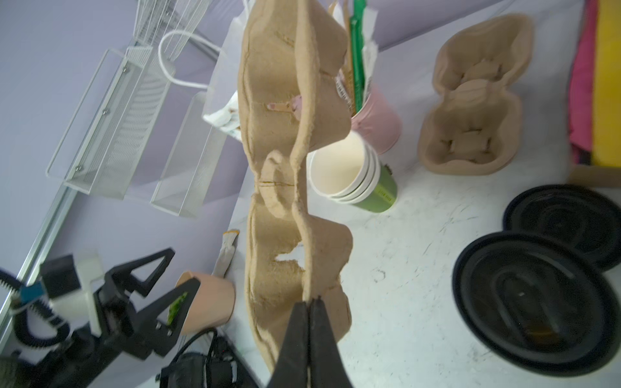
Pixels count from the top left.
If the brown pulp cup carrier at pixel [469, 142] and the black round lid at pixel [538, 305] swapped places, would the brown pulp cup carrier look bigger to the camera afterward?
(A) no
(B) yes
B

If they were exactly equal in size, which would fill more of the frame: the brown pulp cup carrier or the black round lid?
(A) the brown pulp cup carrier
(B) the black round lid
B

With y measured downward from the top of the image, whose center has the higher y number, the brown pulp cup carrier or the black round lid?
(A) the brown pulp cup carrier
(B) the black round lid
B

